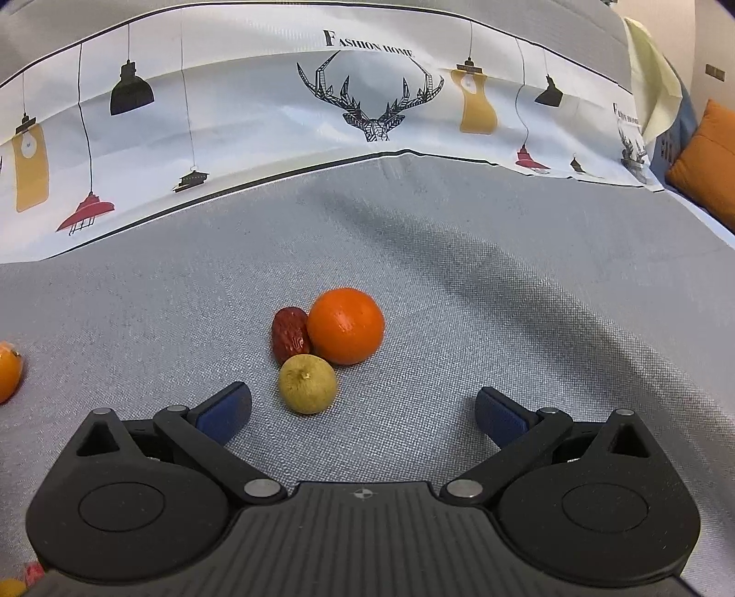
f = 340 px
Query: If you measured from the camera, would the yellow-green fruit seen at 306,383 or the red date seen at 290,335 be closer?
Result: Looks like the yellow-green fruit.
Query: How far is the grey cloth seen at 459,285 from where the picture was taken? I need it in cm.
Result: Roughly 19.7 cm from the viewpoint.
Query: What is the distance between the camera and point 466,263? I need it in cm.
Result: Depth: 20.2 cm.
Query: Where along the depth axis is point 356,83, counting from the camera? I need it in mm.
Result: I'd say 352 mm.
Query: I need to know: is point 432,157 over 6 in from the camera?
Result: yes
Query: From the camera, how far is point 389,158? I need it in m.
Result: Somewhere near 0.336 m.
